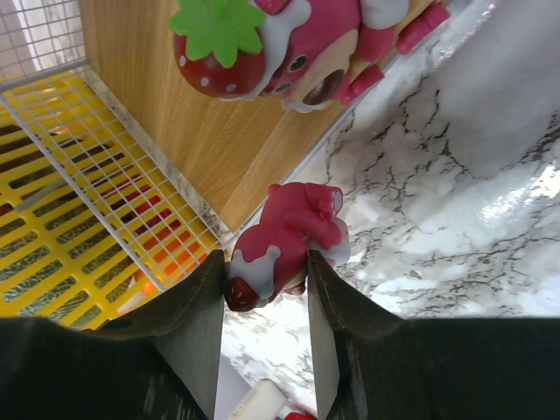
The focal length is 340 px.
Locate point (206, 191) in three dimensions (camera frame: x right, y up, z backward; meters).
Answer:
(-0.059, 0.016, -0.269)

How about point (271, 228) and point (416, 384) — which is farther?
point (271, 228)

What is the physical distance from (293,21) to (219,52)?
19 mm

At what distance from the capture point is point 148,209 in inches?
10.95

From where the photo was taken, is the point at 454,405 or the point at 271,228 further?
the point at 271,228

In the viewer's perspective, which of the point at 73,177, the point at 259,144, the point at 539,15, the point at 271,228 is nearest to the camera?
the point at 539,15

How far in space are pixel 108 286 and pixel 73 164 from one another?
10.1 cm

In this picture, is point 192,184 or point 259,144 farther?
point 192,184

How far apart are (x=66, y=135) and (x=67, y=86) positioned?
46mm

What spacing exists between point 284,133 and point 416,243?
87mm

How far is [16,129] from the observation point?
0.945 feet

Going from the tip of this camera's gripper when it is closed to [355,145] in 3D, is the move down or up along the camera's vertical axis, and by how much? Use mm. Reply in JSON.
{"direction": "up", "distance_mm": 51}

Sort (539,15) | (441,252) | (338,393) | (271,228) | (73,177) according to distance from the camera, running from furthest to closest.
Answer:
(73,177), (441,252), (271,228), (539,15), (338,393)

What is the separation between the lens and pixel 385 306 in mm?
224

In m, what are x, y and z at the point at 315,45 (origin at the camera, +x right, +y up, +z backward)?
(0.008, 0.038, -0.079)

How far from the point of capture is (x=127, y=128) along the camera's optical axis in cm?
28.9

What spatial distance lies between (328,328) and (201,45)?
2.48 inches

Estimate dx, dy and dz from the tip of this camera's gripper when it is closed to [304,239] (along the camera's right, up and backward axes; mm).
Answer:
(15, 8, 3)

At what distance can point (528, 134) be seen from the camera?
0.113 meters

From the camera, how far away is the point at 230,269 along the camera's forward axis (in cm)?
13.1

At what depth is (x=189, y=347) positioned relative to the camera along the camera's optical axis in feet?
0.260

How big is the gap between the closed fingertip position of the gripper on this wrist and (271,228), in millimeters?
17

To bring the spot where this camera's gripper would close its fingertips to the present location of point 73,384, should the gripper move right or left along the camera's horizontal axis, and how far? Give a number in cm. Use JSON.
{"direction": "left", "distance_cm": 2.0}

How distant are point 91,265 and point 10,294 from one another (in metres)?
0.055

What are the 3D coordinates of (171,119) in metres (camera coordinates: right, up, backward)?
(-0.079, 0.066, -0.243)

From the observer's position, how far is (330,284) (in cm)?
10.0

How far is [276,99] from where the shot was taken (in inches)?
6.43
